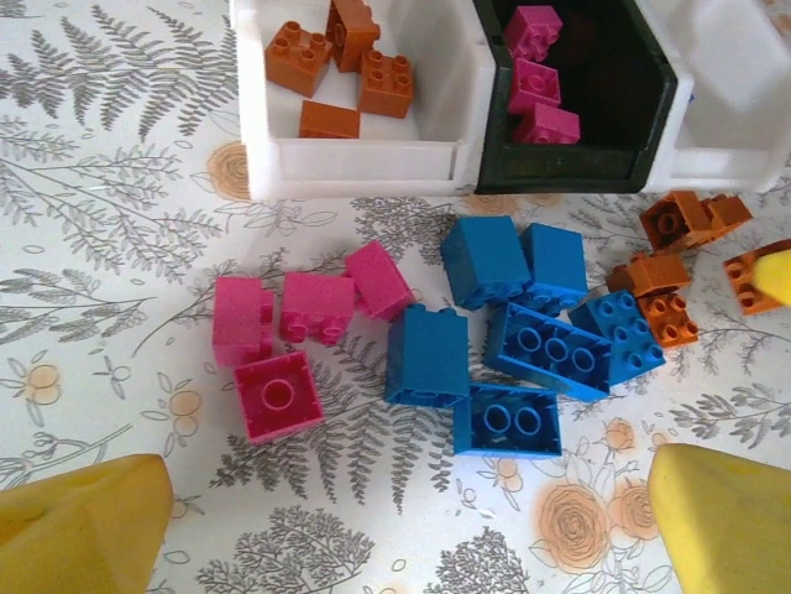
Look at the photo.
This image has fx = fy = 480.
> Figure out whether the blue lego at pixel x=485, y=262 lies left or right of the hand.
The blue lego at pixel x=485, y=262? right.
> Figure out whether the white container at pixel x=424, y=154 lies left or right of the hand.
The white container at pixel x=424, y=154? right.
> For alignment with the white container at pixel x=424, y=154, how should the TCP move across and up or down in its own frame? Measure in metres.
It's 0.010 m right and 0.030 m up in the gripper's frame.
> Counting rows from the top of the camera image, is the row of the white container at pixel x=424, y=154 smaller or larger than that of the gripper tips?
The row number is smaller for the white container at pixel x=424, y=154.
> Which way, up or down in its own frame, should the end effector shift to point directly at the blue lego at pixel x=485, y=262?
To aim directly at the blue lego at pixel x=485, y=262, the end effector must shift, in its own frame, down.
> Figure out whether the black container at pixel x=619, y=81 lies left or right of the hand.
The black container at pixel x=619, y=81? right.
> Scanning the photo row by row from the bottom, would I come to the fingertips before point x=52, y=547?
No.
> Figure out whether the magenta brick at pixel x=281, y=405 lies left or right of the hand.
The magenta brick at pixel x=281, y=405? left.
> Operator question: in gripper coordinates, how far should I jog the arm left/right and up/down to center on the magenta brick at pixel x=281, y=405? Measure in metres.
To center the magenta brick at pixel x=281, y=405 on the tool axis, the gripper moves 0.052 m left and 0.058 m down.
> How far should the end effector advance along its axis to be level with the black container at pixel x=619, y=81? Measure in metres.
Approximately 0.264 m.
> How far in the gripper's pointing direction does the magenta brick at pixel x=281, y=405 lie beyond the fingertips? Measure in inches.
The magenta brick at pixel x=281, y=405: 3.7 in.
